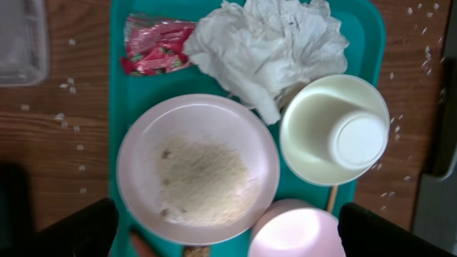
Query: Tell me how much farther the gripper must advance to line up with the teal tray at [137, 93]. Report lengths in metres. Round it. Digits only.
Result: 0.19
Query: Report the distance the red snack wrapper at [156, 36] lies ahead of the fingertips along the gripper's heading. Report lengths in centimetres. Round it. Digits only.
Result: 18
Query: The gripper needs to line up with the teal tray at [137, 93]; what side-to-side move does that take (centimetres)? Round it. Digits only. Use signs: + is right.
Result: -10
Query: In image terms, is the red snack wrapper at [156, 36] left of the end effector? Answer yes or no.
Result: Yes.
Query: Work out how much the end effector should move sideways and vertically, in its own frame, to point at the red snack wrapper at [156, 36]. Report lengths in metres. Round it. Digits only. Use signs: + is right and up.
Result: [-0.07, 0.05]
